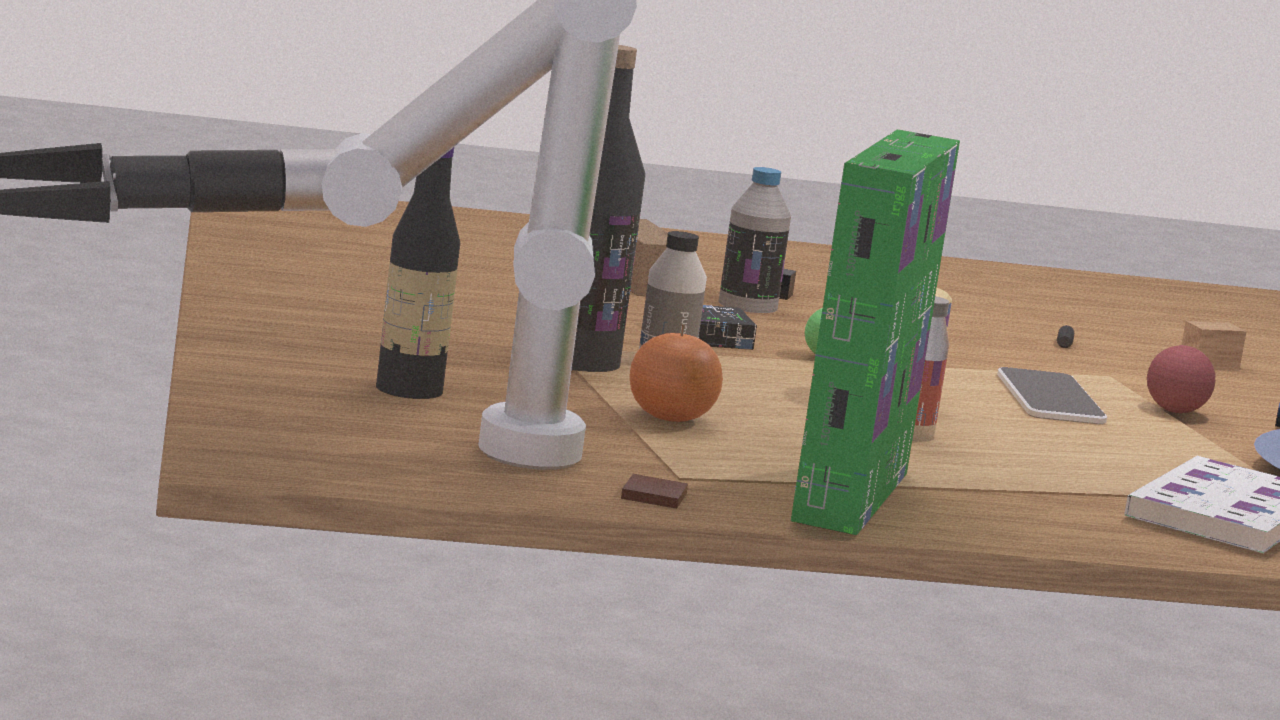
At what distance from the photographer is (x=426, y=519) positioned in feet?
7.407

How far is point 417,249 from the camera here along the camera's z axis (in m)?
2.515

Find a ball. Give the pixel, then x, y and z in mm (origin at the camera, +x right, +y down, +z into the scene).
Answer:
(1181, 379), at (526, 19, 2814)

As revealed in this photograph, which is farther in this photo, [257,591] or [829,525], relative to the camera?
[257,591]

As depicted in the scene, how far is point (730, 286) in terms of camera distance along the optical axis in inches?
119.92

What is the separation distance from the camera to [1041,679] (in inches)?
153.75

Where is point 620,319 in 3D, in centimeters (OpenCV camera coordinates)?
(-1.8, -3.8, 271.3)

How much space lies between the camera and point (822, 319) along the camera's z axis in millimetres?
2290

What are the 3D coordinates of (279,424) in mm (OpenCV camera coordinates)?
(-301, 54, 2418)

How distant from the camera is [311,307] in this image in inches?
110.97

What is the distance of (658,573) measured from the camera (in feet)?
13.547

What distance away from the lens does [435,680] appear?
3.610m

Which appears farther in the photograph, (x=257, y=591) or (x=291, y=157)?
(x=257, y=591)

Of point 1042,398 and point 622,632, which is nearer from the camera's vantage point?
point 1042,398

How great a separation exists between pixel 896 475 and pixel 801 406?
248 mm

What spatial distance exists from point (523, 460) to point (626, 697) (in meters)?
1.304

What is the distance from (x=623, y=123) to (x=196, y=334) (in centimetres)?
43.9

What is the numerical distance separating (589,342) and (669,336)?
155mm
